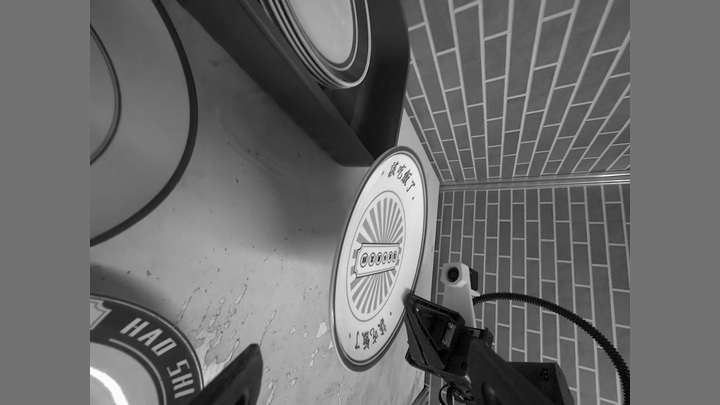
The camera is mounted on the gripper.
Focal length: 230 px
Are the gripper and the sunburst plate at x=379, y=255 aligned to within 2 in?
yes
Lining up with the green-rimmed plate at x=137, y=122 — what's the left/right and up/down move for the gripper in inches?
5.6 in to the left and 3.0 in up, roughly.
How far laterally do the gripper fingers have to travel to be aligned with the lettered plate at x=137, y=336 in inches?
Roughly 5.4 in to the left.
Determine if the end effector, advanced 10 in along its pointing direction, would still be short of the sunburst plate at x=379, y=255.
no
